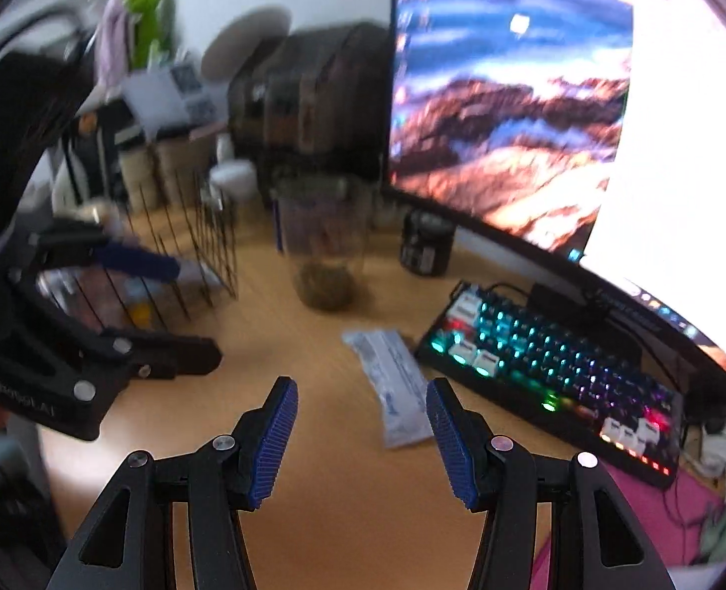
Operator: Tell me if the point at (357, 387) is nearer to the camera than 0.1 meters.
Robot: No
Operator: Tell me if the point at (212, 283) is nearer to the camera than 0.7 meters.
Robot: Yes
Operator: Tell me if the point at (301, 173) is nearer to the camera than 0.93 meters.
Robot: Yes
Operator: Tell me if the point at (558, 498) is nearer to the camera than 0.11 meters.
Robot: Yes
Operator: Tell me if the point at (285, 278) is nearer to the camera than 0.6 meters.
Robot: Yes
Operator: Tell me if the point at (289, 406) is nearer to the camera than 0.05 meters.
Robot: No
